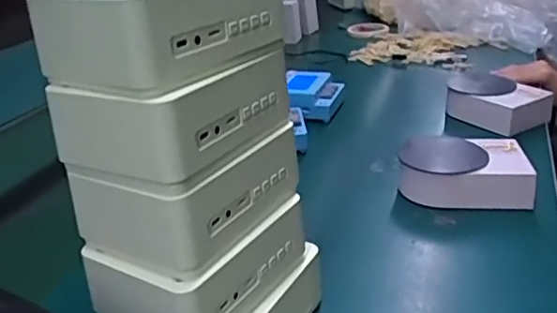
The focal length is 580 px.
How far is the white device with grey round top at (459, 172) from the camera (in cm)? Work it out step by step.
Endpoints: (399, 171), (537, 173)
Physical span ~ 15.7 cm
Span in pixels = sqrt((537 - 399)**2 + (173 - 171)**2) = 138 px
Distance = focal length * physical span / span in pixels = 580 * 15.7 / 138 = 66.0 cm
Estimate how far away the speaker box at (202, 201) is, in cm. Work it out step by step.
Endpoints: (75, 218), (299, 176)
Physical span ~ 16.3 cm
Span in pixels = sqrt((299 - 75)**2 + (218 - 176)**2) = 228 px
Distance = focal length * physical span / span in pixels = 580 * 16.3 / 228 = 41.5 cm
